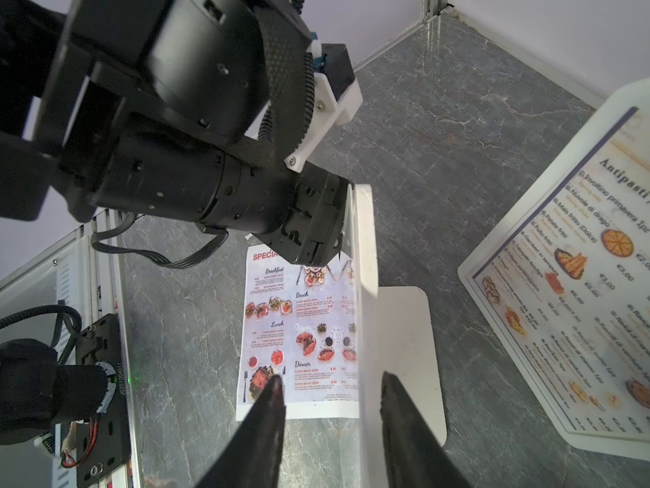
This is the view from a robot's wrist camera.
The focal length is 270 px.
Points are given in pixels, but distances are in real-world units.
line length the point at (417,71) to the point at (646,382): 0.44 metres.
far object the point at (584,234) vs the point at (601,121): The point at (584,234).
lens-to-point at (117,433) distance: 0.36 metres.
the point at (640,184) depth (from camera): 0.13 metres.
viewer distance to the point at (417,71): 0.44 metres.
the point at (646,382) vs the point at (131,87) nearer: The point at (131,87).
